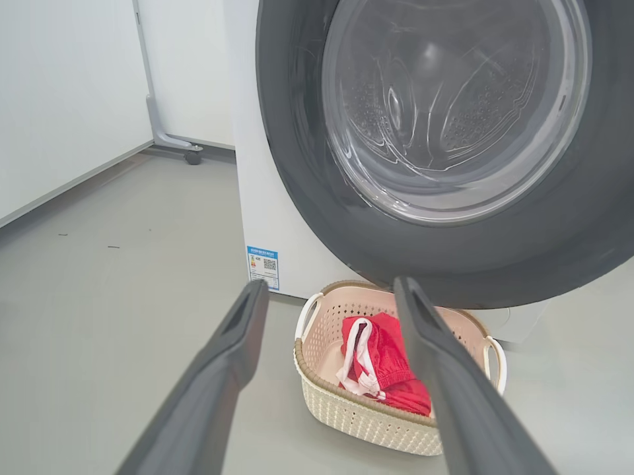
Q: Estimate the camera's range to the clothes seen at x=391, y=359.
A: roughly 18.2 in
Q: Estimate the camera's range to the basket seen at x=359, y=412.
A: roughly 15.1 in
Q: Estimate the camera's range to the surface at x=82, y=173.
A: roughly 36.3 in
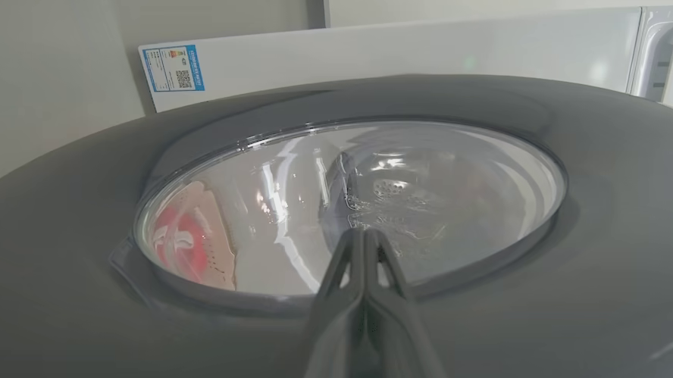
Q: Estimate the camera's range to the surface at x=493, y=23.
A: roughly 14.7 in
Q: Estimate the camera's range to the surface at x=242, y=72.
A: roughly 20.2 in
Q: Estimate the camera's range to the surface at x=7, y=45.
A: roughly 16.7 in
